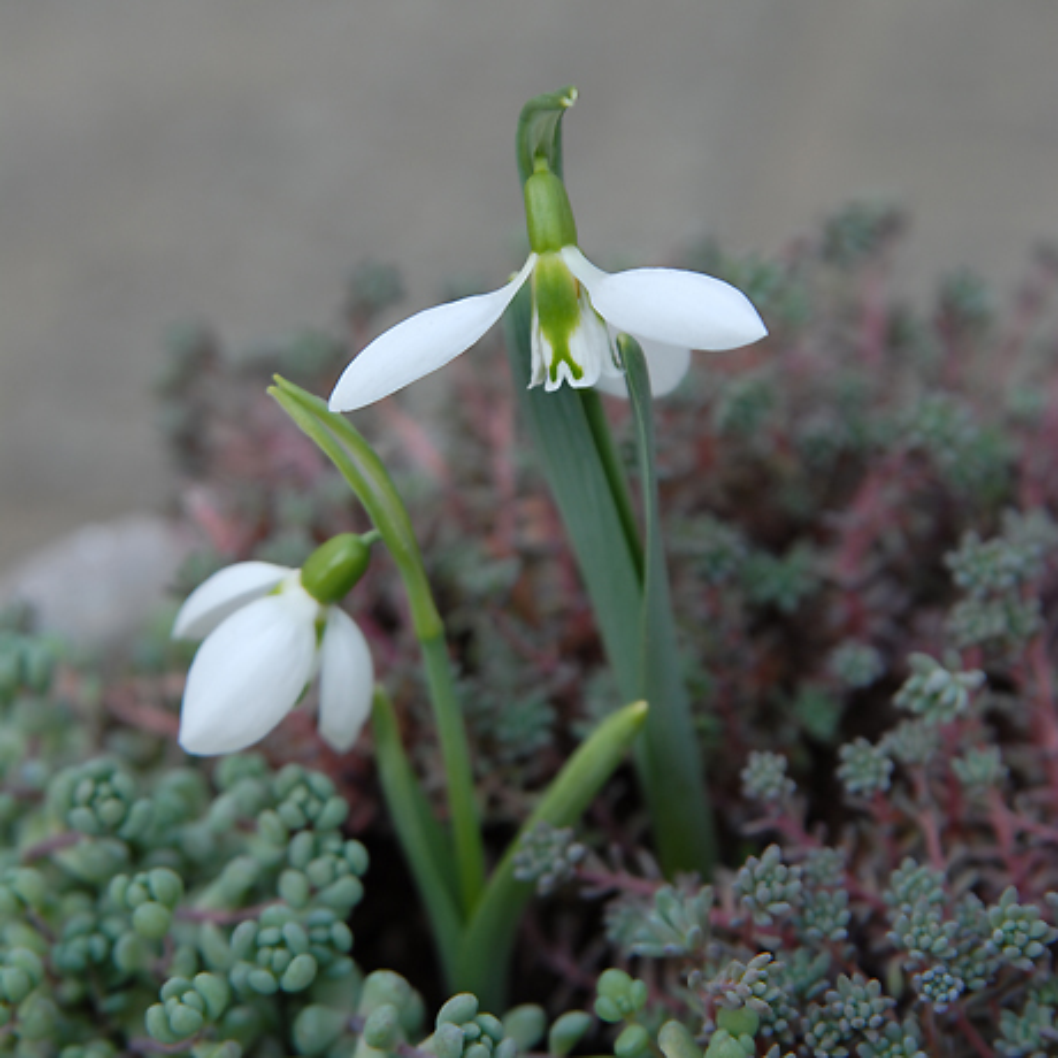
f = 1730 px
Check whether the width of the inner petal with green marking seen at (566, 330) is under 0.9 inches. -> yep
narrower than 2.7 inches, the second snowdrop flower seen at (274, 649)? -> yep
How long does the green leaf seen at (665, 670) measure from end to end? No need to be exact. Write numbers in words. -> four inches
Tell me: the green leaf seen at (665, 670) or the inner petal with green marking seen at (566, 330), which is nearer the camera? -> the inner petal with green marking
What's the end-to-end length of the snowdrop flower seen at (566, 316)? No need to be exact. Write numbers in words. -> two inches
